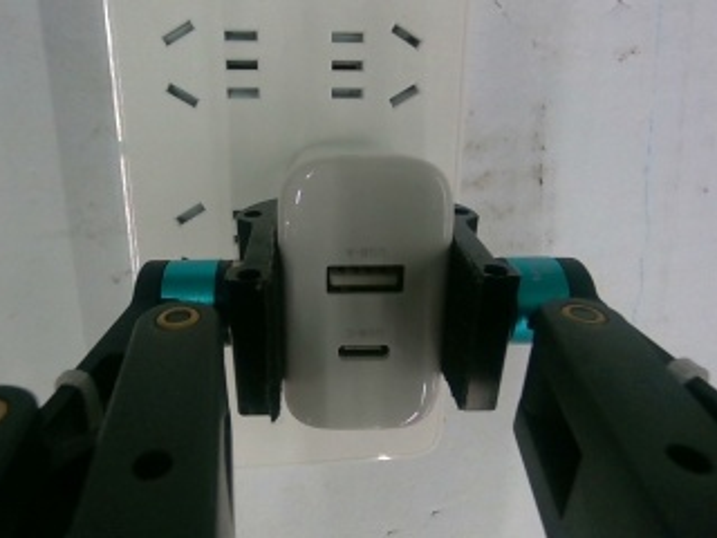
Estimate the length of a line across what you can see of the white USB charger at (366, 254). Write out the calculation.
Physical size ≈ 5.6 cm
Edges: (366, 158), (366, 429)
Apparent size = 429 - 158 = 271 px
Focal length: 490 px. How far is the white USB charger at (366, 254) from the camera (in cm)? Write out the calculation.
Depth = focal length · physical size / apparent size = 490 · 5.6 / 271 = 10.1 cm
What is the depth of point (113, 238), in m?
0.152
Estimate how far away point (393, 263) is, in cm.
9.1
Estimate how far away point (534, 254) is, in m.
0.168
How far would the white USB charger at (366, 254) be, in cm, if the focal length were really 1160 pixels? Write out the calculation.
Depth = focal length · physical size / apparent size = 1160 · 5.6 / 271 = 24.0 cm
